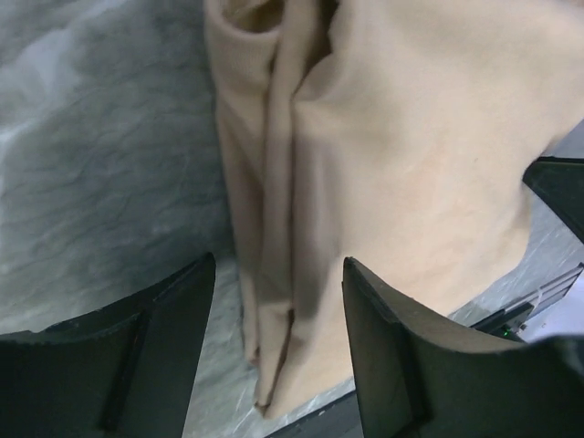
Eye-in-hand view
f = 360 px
Camera view: the tan cloth at pixel <384, 125> left or right of the gripper?
I'd say right.

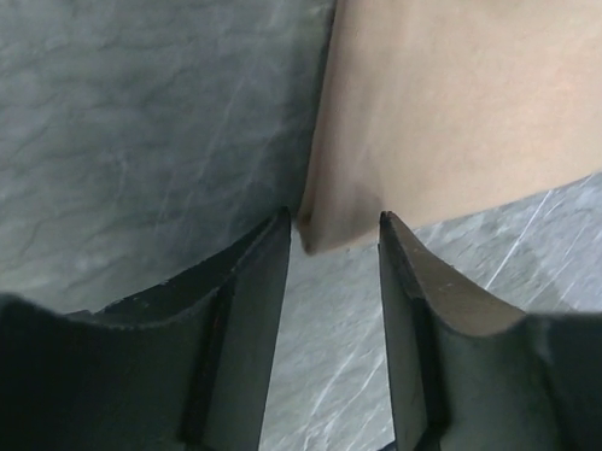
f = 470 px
Camera view: the tan cloth at pixel <533, 23> left or right of the gripper?
I'd say right.

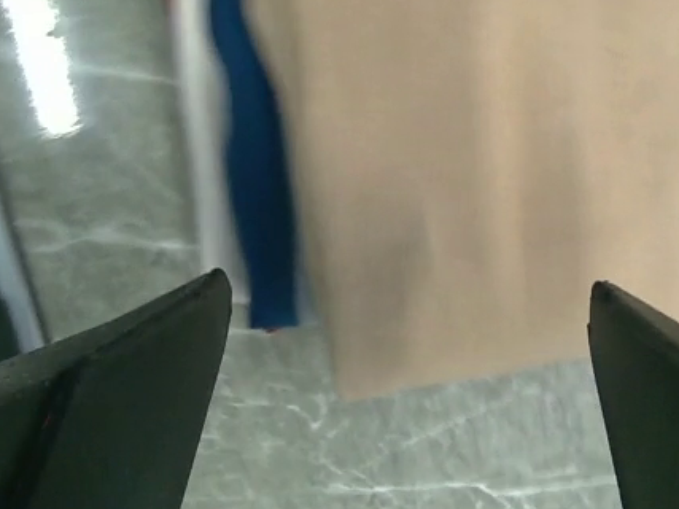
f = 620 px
Camera view: the tan cloth at pixel <539, 43> left or right of the gripper?
I'd say right.

